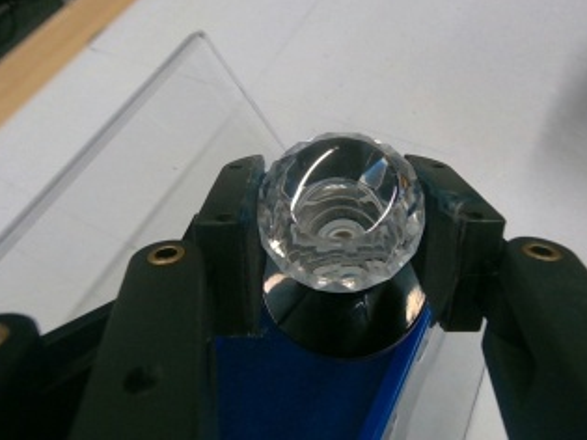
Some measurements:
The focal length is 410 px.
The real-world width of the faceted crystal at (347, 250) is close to 4 cm.
